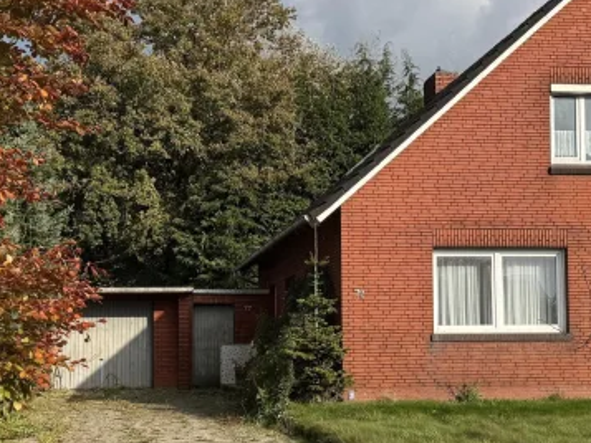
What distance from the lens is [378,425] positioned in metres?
12.8

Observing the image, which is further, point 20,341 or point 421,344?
point 421,344

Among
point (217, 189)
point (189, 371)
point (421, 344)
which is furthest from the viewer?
point (217, 189)

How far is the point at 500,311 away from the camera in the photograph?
16.4m

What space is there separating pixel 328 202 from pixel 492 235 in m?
2.65

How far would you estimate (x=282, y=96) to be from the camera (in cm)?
3443

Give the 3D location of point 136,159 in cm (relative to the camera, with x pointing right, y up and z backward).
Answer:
(-515, 201, -3378)

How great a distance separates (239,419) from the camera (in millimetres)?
15744

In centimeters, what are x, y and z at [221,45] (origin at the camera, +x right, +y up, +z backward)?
(-253, 599, -3538)

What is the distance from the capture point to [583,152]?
55.4ft

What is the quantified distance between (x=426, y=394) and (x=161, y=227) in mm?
17869

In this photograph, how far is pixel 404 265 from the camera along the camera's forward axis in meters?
16.1

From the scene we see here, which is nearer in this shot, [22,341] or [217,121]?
[22,341]

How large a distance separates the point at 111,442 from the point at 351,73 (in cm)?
2756

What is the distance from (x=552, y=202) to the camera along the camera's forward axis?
1657cm

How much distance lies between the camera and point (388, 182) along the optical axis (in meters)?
16.2

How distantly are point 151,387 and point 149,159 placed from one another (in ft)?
36.6

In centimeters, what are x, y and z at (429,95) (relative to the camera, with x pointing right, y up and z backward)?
(274, 259, -2128)

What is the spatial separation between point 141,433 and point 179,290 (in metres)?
9.41

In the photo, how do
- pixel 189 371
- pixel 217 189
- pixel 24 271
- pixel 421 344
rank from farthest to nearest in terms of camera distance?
pixel 217 189 → pixel 189 371 → pixel 421 344 → pixel 24 271

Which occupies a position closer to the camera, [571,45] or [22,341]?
[22,341]

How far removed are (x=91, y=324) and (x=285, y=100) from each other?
2729 cm

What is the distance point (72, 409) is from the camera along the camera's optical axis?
61.6ft
